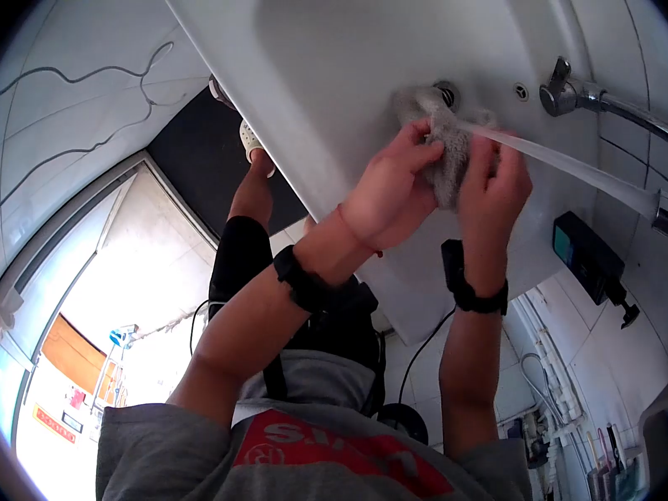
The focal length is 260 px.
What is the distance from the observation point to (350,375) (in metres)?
0.422

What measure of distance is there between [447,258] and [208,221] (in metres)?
1.299

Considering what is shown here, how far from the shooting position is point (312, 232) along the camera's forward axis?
23.7 cm

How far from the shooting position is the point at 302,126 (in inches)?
9.93

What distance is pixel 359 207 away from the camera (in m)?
0.213

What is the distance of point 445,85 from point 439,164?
246 mm

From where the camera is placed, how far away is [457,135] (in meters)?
0.204

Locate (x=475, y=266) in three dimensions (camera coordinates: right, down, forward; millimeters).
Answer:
(147, 17, 237)

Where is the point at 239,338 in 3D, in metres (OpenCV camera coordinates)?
(-0.099, 0.091, 0.242)

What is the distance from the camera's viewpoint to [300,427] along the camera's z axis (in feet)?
0.705

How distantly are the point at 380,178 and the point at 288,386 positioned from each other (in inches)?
13.18

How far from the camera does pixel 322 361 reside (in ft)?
1.375

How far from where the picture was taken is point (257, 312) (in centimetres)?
24.1

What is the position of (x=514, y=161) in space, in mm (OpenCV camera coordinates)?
(163, -82, 180)

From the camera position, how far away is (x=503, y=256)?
0.756 feet
